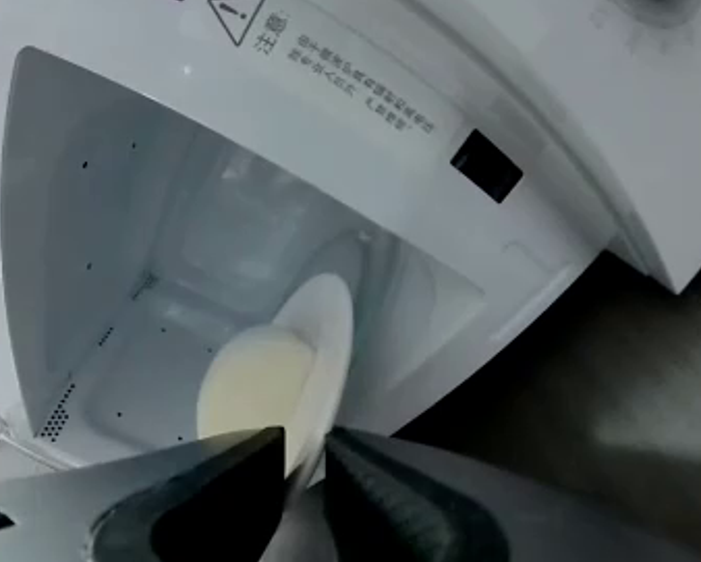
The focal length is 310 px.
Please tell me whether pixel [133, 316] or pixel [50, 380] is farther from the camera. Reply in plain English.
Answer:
Depth comparison of pixel [133, 316] and pixel [50, 380]: the farther is pixel [133, 316].
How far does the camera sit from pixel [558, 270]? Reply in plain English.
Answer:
The range from the camera to pixel [558, 270] is 0.113 m.
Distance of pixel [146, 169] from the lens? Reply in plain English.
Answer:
In this image, the depth of pixel [146, 169] is roughly 0.235 m.
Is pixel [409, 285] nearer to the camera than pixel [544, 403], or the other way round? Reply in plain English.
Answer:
Between pixel [544, 403] and pixel [409, 285], the one that comes first in depth is pixel [544, 403].
